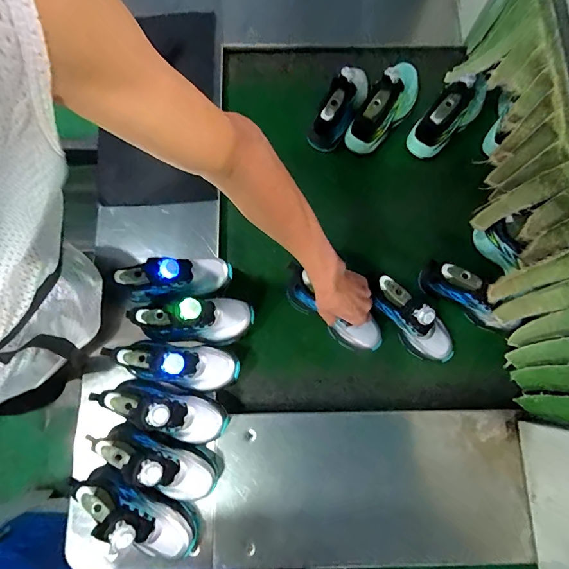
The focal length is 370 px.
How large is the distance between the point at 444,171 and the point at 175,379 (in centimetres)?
64.4

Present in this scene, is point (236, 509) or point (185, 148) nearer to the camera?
point (185, 148)

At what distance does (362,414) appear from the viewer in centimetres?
64.7

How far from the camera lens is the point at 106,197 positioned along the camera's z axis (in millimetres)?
715

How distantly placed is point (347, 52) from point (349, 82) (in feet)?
0.485

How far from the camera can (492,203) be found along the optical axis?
661 millimetres

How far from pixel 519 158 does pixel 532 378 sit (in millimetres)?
375

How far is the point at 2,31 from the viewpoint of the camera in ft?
0.564

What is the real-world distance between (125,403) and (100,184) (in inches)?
16.23

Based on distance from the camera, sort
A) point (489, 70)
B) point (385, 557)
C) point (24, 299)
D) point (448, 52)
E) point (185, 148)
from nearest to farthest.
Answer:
1. point (185, 148)
2. point (24, 299)
3. point (385, 557)
4. point (489, 70)
5. point (448, 52)

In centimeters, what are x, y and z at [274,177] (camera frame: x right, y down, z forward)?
(-1.1, -11.8, 41.2)

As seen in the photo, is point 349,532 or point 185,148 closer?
point 185,148

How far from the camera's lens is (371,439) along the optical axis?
2.095 feet

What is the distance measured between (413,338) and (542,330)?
199mm

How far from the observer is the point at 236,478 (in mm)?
628

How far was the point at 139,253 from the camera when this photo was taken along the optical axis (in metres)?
0.706

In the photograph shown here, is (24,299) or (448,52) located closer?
(24,299)

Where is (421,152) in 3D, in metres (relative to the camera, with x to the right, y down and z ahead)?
(0.280, -0.270, 0.761)

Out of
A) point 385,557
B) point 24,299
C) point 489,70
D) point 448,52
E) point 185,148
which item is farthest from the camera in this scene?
point 448,52

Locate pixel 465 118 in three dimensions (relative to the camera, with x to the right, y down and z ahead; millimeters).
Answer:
(363, -334, 749)

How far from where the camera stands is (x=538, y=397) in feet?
1.993

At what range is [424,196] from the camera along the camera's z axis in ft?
2.494

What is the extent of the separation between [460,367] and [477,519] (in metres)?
0.246
